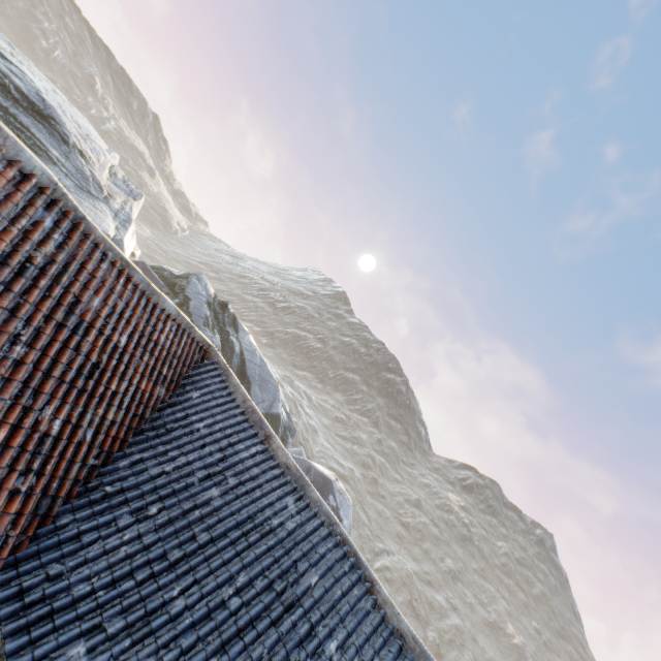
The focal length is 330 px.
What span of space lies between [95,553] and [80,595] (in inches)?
17.3

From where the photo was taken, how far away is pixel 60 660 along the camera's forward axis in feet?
11.2

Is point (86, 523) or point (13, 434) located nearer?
point (13, 434)

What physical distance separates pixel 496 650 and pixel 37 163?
70389 millimetres

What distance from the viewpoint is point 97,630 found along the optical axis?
371 centimetres

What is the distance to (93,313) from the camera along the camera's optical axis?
4922 mm

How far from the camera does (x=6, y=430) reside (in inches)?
149

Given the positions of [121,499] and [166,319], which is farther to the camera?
[166,319]

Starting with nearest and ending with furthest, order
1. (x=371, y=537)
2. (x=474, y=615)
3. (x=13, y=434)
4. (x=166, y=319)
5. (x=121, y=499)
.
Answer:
(x=13, y=434), (x=121, y=499), (x=166, y=319), (x=371, y=537), (x=474, y=615)

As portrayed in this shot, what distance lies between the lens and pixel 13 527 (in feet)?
12.8

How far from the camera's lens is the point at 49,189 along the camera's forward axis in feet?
13.8

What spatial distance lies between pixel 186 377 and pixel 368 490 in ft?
187

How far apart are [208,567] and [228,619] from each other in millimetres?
656

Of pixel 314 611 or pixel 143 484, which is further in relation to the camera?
pixel 143 484

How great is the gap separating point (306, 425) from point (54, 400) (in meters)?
49.7

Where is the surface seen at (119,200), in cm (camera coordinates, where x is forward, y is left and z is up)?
(1888, 1206, 740)

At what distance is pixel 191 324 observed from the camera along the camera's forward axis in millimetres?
7074

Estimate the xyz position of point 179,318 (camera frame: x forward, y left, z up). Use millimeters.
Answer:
(6754, 3092, 243)

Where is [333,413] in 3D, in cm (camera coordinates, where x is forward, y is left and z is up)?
(7388, -58, -1858)

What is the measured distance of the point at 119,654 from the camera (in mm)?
3621

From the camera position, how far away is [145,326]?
592 centimetres

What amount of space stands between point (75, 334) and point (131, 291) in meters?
1.26

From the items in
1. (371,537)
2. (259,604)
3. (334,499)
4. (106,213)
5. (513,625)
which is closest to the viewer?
(259,604)
